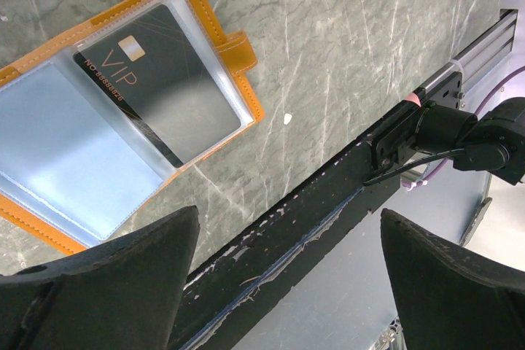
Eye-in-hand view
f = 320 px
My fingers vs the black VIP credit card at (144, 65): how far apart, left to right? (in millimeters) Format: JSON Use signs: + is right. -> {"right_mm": -81}
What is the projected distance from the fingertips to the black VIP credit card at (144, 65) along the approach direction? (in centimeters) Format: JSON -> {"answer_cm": 7.5}
